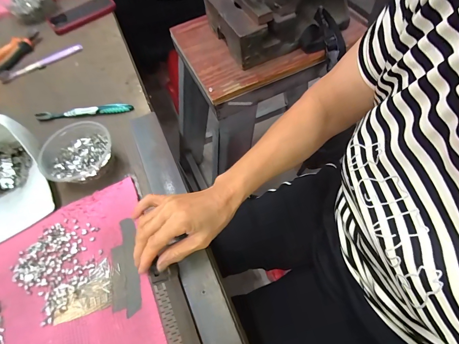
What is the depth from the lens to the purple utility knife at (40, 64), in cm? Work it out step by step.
Edges: (0, 79), (82, 46)
Actual size parallel to the image plane ≈ 20.2 cm
Apparent size = sqrt((82 - 0)^2 + (79 - 46)^2) = 88 px
Focal length ≈ 260 px
Depth = focal length * actual size / apparent size = 260 * 20.2 / 88 = 59.7 cm
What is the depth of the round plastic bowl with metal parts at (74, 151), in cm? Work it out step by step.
Edges: (39, 154), (112, 153)
Actual size parallel to the image plane ≈ 11.6 cm
Apparent size = sqrt((112 - 39)^2 + (154 - 153)^2) = 73 px
Depth = focal length * actual size / apparent size = 260 * 11.6 / 73 = 41.3 cm
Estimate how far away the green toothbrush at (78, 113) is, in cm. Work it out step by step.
Edges: (35, 116), (133, 106)
Actual size parallel to the image plane ≈ 18.7 cm
Apparent size = sqrt((133 - 35)^2 + (116 - 106)^2) = 99 px
Depth = focal length * actual size / apparent size = 260 * 18.7 / 99 = 49.1 cm
